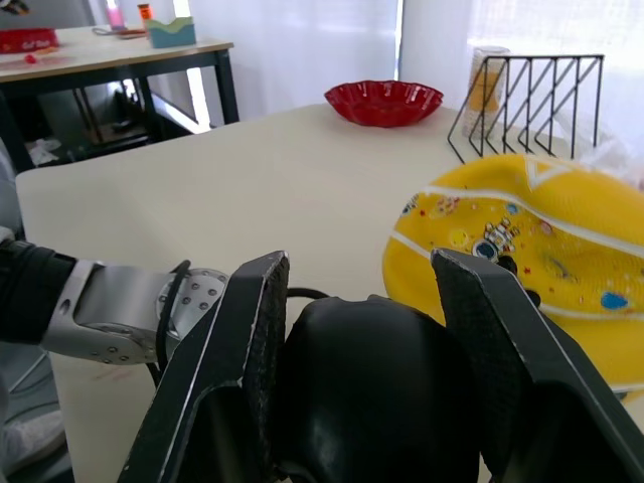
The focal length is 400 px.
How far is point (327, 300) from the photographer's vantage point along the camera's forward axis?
90 millimetres

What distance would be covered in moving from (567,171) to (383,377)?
23.4 cm

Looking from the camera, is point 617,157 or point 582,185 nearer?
point 582,185

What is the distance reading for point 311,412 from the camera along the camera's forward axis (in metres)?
0.067

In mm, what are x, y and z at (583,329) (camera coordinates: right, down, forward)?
(145, 51, 219)

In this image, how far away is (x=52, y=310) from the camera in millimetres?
250

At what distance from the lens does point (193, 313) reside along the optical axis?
0.264 metres

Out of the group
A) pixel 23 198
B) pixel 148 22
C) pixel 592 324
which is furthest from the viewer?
pixel 148 22

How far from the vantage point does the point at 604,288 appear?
21.9 cm

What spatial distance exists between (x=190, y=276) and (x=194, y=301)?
0.82 inches

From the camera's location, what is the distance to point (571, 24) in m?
0.678

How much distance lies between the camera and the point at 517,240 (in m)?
0.256

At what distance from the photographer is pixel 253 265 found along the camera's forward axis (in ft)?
0.280

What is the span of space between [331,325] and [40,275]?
0.250 metres

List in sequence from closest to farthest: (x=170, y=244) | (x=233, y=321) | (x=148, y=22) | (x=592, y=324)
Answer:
1. (x=233, y=321)
2. (x=592, y=324)
3. (x=170, y=244)
4. (x=148, y=22)

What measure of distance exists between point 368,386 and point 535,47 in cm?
86.2

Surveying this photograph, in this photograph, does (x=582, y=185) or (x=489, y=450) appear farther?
(x=582, y=185)

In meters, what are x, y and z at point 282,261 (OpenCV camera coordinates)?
(-0.010, 0.005, 0.092)

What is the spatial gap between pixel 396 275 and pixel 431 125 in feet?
1.797

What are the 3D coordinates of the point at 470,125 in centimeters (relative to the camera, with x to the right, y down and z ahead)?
(26.0, -20.0, 69.7)

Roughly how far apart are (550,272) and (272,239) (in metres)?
0.291

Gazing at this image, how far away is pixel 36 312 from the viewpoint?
24.7 centimetres
